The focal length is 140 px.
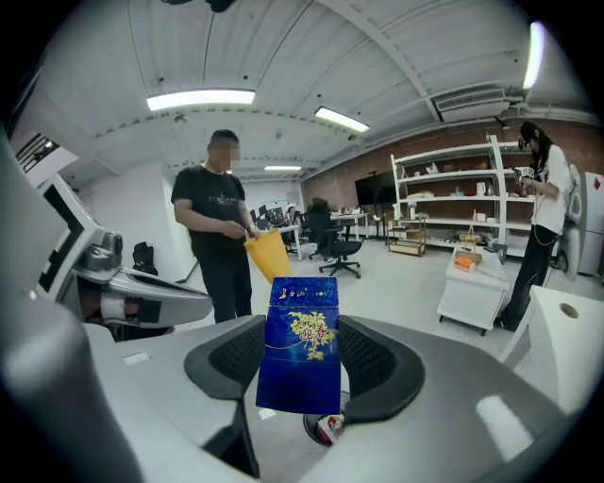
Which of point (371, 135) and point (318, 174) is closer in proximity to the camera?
point (371, 135)

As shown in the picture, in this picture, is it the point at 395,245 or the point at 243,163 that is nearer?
the point at 395,245

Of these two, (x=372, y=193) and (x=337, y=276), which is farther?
(x=372, y=193)

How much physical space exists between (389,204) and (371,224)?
0.83 meters

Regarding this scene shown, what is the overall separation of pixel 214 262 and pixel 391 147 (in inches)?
163.11

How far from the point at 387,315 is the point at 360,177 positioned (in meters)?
3.77

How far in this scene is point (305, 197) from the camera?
20.207 ft

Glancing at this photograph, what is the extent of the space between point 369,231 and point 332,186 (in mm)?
2045

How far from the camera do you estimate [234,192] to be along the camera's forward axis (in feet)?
2.77

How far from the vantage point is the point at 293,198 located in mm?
5851

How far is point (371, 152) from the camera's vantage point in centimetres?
321.7

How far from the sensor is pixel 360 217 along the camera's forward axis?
4020 millimetres

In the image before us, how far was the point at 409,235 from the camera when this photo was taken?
2587 millimetres

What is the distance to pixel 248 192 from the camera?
5.17 meters

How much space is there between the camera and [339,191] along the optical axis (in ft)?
14.82

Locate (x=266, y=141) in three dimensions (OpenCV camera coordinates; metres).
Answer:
(-0.851, -2.472, 2.926)

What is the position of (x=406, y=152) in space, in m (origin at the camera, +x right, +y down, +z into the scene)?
(2.365, -2.127, 2.496)
